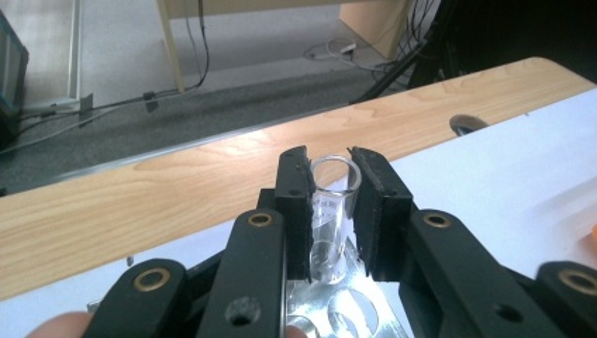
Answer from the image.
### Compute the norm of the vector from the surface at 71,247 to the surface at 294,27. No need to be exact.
Roughly 2.0m in a straight line.

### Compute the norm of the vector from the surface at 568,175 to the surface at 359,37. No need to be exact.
Roughly 1.9m in a straight line.

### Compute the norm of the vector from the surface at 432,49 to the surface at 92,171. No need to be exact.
Roughly 1.4m in a straight line.

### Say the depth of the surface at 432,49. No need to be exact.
About 1.3m.

